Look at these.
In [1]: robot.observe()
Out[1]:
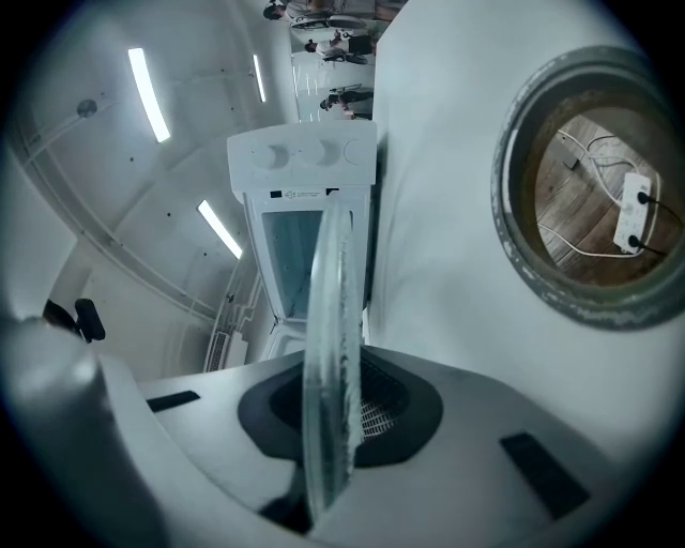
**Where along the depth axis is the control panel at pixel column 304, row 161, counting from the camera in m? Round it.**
Roughly 0.2 m.

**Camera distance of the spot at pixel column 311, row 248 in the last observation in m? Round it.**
Roughly 0.6 m.

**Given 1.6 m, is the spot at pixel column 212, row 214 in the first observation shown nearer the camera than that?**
No.

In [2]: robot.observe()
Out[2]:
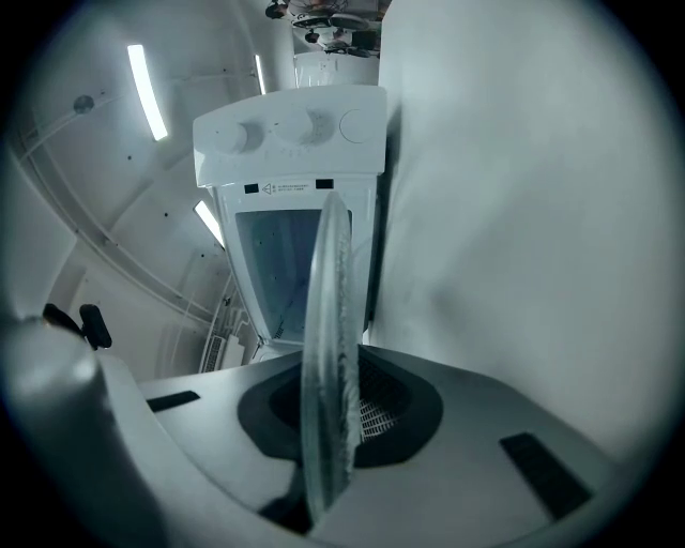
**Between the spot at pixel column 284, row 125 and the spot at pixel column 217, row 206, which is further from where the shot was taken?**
The spot at pixel column 217, row 206.

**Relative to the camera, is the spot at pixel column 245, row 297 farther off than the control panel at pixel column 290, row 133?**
Yes.

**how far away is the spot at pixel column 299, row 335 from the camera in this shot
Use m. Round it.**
Roughly 0.3 m.

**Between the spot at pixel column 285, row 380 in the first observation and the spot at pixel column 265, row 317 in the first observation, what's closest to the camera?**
The spot at pixel column 285, row 380 in the first observation.

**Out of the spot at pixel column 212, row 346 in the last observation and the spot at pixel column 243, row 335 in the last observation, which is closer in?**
The spot at pixel column 212, row 346 in the last observation.

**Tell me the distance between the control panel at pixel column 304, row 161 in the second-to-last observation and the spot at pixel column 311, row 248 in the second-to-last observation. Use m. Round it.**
Roughly 0.4 m.

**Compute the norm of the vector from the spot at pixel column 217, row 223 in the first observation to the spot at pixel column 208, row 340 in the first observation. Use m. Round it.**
Roughly 2.2 m.

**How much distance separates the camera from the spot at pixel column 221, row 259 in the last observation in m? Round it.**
Roughly 2.9 m.

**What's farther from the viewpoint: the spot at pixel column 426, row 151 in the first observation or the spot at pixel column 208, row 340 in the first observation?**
The spot at pixel column 208, row 340 in the first observation.

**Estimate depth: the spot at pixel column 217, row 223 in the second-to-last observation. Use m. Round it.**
Roughly 2.1 m.

